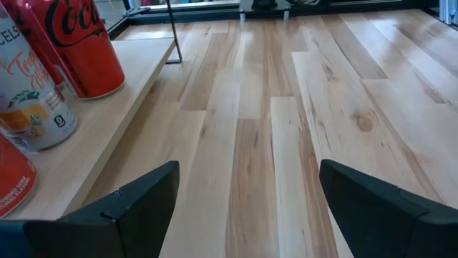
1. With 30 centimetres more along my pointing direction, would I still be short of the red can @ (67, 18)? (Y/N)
N.
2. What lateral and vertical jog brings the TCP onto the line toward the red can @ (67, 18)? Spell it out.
Left by seventeen centimetres, then up by eight centimetres.
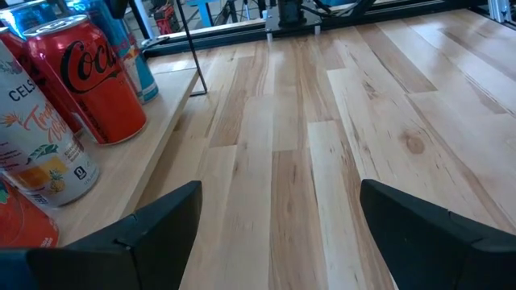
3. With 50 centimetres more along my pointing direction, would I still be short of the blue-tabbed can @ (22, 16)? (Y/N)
N.
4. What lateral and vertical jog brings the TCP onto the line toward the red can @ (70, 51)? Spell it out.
Left by eighteen centimetres, then up by six centimetres.
